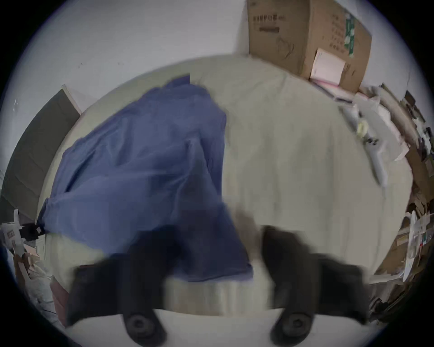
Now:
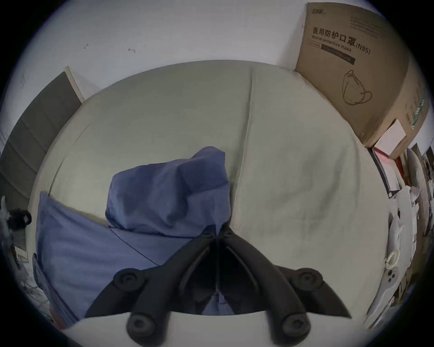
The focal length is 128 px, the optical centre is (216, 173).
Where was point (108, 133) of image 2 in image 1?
[123, 103]
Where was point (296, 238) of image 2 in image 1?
[230, 98]
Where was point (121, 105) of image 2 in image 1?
[126, 93]
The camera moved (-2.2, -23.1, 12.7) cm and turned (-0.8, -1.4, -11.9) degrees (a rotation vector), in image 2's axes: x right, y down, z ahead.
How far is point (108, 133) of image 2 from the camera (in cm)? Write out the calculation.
Match in image 1: (123, 103)
Lens distortion: too large to triangulate
Depth by eye ≈ 21.6 cm
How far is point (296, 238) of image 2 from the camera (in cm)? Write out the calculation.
Match in image 1: (230, 98)
Lens distortion: too large to triangulate
Depth by eye ≈ 11.6 cm
